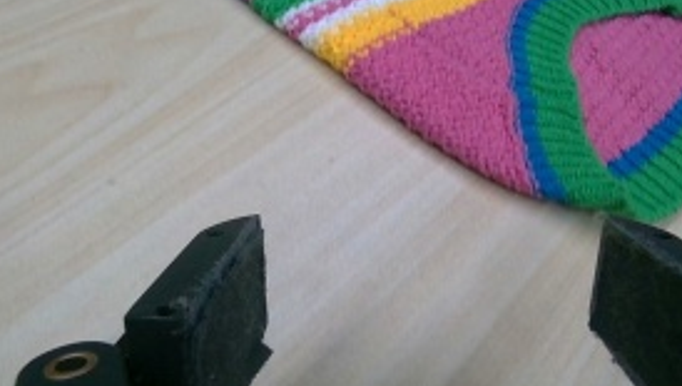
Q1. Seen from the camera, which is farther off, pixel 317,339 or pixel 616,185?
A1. pixel 616,185

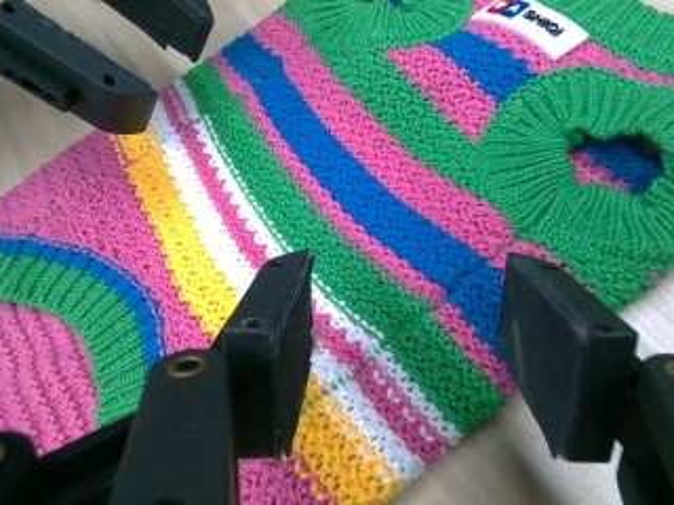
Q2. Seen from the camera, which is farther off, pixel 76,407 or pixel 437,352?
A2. pixel 76,407

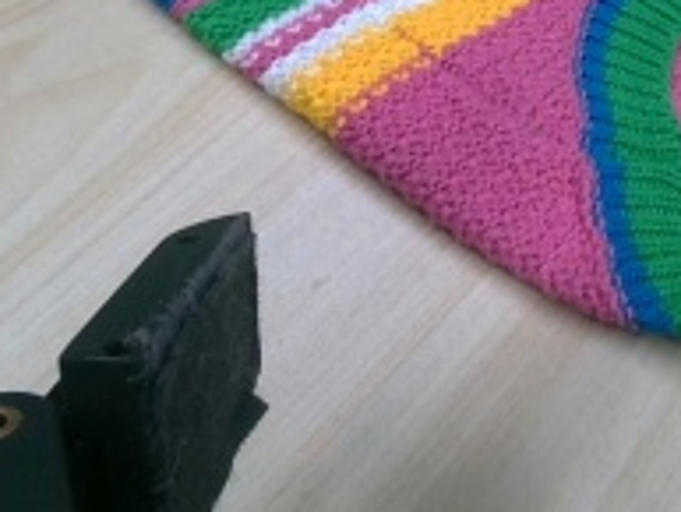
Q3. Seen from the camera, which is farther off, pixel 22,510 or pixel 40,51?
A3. pixel 40,51

